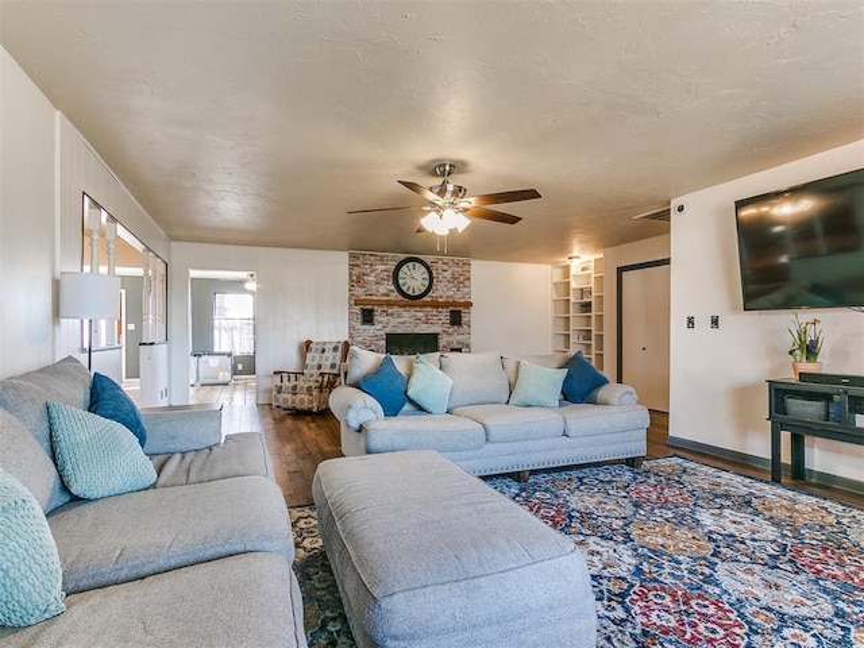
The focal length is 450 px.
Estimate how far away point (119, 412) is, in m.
2.066
